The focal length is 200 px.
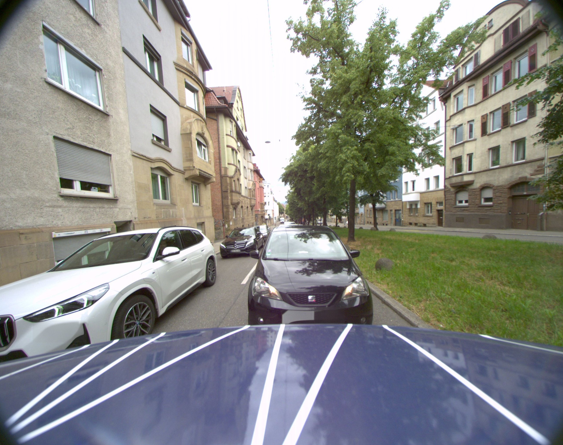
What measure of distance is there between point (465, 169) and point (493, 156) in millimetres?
2093

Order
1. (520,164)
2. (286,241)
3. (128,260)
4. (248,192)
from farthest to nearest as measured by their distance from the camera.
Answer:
(248,192) → (520,164) → (128,260) → (286,241)

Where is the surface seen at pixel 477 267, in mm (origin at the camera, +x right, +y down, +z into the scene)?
(5009, 1150, 5037)

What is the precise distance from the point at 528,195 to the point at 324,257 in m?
21.3

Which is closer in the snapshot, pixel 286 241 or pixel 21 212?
pixel 286 241

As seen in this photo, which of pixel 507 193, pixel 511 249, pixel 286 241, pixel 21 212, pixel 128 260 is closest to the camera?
pixel 286 241

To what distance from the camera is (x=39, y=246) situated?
527 centimetres

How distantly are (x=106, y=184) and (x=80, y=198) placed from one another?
1143 millimetres

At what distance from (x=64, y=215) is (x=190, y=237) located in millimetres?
4410

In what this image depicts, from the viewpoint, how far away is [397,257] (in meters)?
6.55

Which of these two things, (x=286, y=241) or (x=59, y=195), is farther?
(x=59, y=195)

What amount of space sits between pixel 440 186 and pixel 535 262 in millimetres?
23129

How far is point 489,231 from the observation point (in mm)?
17181

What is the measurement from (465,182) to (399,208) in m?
13.0

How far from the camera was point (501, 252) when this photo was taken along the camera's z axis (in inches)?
239

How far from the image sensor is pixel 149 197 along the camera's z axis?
9.72 metres

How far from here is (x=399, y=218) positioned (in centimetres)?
3336

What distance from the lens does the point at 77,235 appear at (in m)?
6.23

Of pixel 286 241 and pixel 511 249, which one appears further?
pixel 511 249

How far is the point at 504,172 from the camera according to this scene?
16659mm

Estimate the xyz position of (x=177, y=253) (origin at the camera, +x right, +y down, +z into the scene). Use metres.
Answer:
(-2.15, 0.64, 4.10)

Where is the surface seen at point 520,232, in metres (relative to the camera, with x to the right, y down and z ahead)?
(18.16, 0.76, 15.02)

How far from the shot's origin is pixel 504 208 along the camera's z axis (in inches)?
662
